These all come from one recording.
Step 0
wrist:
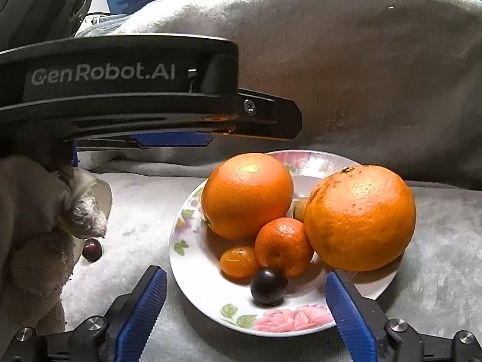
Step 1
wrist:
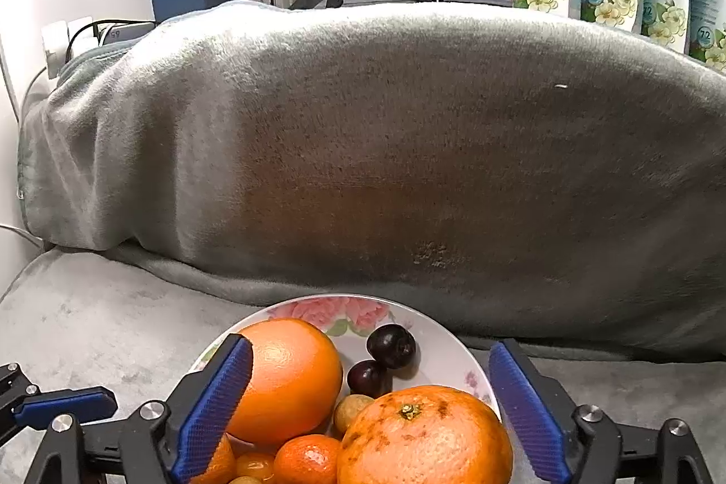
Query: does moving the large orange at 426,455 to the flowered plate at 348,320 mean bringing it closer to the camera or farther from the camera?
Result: Farther.
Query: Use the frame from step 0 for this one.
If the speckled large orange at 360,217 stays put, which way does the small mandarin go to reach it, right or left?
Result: Right.
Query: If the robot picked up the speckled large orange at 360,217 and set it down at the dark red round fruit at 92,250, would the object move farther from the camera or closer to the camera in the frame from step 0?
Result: Farther.
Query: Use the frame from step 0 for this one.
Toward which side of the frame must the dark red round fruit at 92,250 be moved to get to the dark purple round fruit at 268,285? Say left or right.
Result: Right.
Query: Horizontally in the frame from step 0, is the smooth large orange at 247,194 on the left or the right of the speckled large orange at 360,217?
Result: Left.
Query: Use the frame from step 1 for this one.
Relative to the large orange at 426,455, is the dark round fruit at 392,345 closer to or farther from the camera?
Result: Farther.
